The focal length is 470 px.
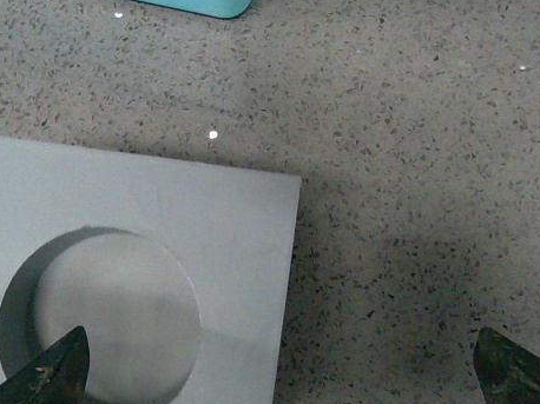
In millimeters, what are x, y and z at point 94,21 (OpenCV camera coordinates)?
(-78, -80, 207)

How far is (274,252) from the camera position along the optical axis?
11.6cm

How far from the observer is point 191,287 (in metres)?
0.12

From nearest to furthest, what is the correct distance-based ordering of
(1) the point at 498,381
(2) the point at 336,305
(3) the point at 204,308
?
(1) the point at 498,381
(3) the point at 204,308
(2) the point at 336,305

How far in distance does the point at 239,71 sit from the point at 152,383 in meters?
0.14

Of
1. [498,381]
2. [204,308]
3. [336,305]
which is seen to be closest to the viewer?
[498,381]

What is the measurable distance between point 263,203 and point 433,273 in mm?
106

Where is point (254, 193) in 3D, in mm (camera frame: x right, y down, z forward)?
(-4, -2, 119)

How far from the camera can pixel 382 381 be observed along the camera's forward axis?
186 millimetres

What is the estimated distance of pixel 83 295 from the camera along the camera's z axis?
12.3cm

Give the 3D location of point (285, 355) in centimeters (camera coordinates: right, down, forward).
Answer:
(0.6, 6.2, 18.5)

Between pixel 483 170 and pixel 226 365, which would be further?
pixel 483 170

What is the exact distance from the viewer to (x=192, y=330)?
0.12 m

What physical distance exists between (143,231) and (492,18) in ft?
0.61

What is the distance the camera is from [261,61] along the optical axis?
8.19 inches

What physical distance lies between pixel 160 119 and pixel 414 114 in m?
0.11

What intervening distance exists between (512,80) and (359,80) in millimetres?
66

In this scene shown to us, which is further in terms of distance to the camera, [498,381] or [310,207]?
[310,207]

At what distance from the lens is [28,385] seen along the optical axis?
0.07m

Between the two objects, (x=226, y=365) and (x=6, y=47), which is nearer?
(x=226, y=365)

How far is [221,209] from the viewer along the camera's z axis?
0.12 metres

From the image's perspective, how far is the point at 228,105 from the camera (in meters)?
0.20

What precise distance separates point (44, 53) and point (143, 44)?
44 mm
